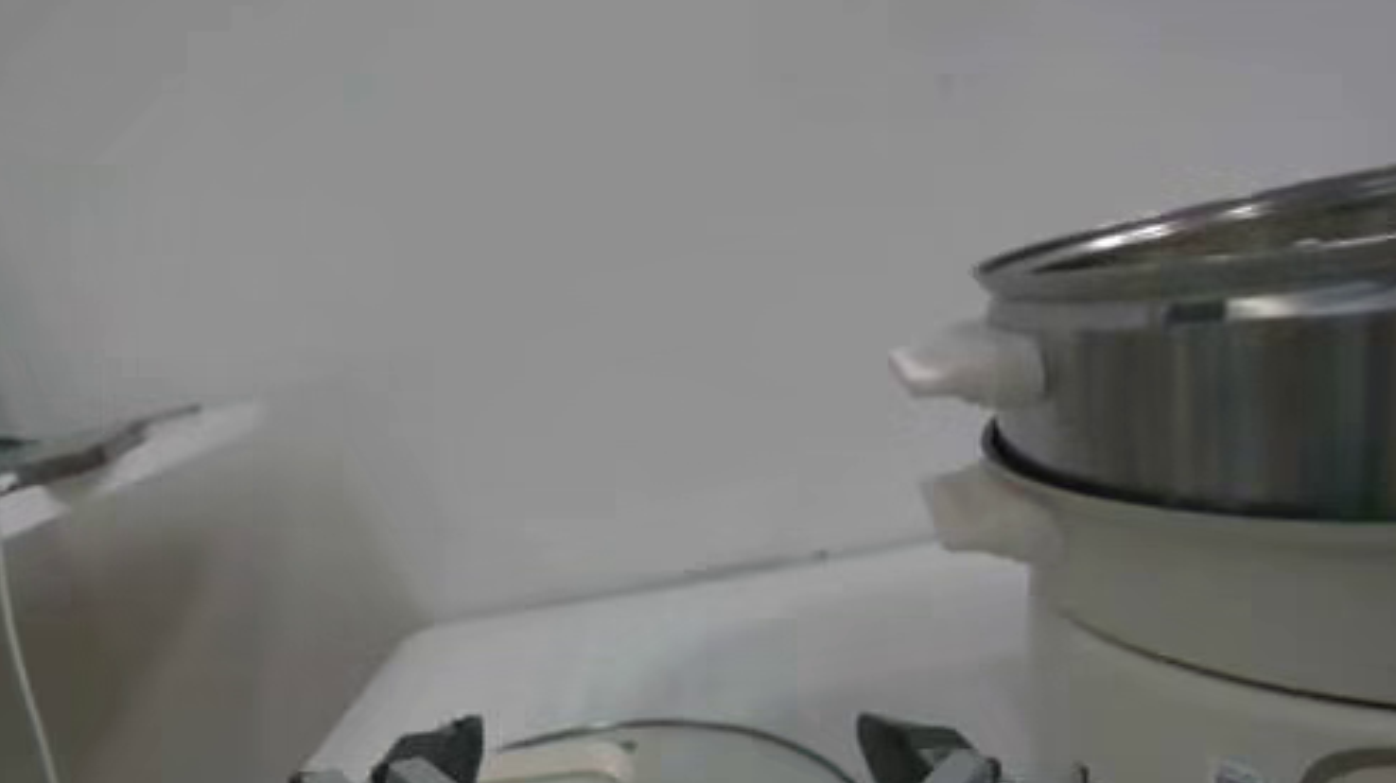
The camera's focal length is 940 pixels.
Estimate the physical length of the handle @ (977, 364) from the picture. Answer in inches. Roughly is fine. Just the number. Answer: 2
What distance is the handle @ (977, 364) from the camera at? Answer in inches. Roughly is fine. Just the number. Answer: 13
